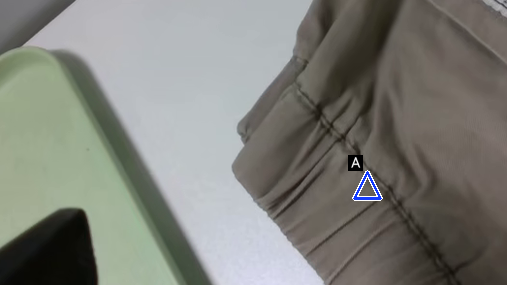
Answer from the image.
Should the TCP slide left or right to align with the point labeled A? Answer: Right.
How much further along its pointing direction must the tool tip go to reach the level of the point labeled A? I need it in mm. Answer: Approximately 89mm.
